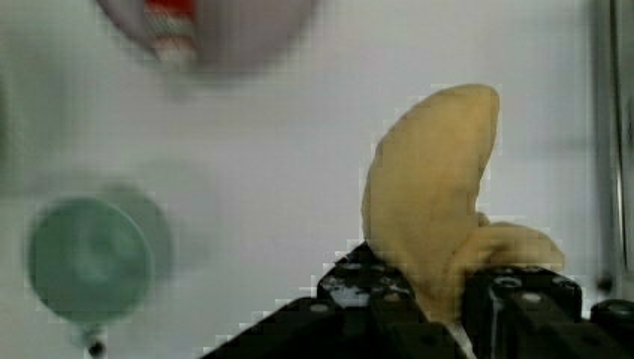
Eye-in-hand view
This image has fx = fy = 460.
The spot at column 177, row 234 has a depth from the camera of 49 centimeters.
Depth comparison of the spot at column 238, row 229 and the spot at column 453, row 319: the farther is the spot at column 238, row 229.
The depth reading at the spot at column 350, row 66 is 49 centimeters.
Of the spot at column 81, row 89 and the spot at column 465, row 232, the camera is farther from the spot at column 81, row 89.
